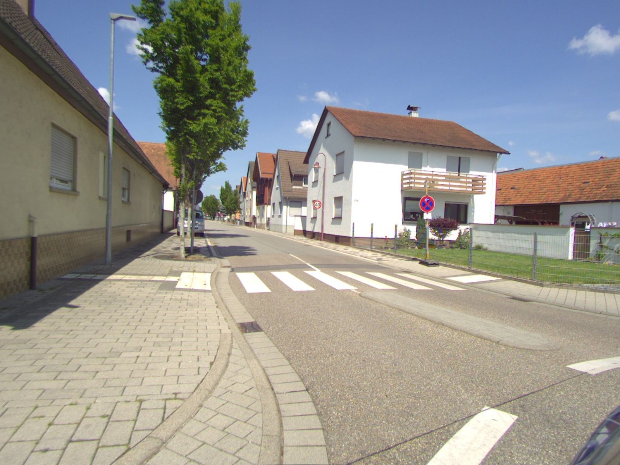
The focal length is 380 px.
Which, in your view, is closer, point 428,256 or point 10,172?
point 10,172

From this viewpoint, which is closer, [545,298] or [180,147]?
[545,298]

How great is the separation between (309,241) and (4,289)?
2058cm

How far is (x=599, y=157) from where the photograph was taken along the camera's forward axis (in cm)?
2635

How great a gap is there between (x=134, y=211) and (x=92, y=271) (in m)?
8.95

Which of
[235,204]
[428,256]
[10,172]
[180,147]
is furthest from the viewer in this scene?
[235,204]

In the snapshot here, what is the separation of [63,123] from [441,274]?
10.7 meters

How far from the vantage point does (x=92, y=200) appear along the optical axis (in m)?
10.5

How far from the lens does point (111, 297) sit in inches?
257

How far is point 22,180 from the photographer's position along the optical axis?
252 inches

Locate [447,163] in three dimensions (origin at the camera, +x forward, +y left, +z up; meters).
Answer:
(23.91, -8.57, 4.14)

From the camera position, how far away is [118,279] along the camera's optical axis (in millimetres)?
8183

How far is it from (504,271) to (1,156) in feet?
40.2

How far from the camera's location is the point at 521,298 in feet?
28.4

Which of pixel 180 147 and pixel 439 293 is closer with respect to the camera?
pixel 439 293

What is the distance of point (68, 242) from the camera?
859 centimetres

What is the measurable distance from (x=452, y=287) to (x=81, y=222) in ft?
30.9

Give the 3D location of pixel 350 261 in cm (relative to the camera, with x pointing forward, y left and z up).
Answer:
(1472, -156, -106)

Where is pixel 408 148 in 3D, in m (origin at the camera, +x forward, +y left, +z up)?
(23.12, -5.92, 4.85)

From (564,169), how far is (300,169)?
23.9 m

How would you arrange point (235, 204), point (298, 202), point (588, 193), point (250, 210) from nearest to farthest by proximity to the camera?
point (588, 193) → point (298, 202) → point (250, 210) → point (235, 204)

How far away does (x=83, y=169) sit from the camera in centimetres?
962

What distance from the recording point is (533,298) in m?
8.64
